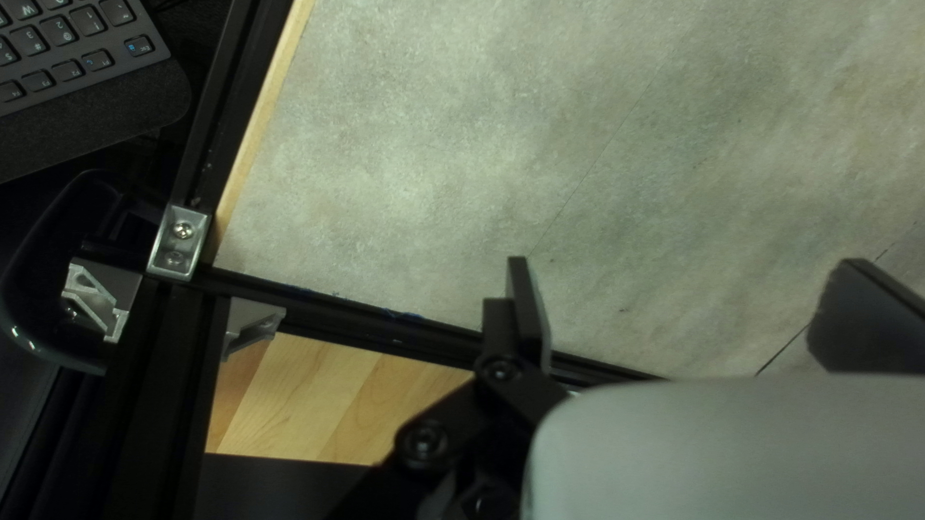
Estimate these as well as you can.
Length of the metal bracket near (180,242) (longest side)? ~34 mm
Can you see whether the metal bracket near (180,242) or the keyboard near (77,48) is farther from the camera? the keyboard
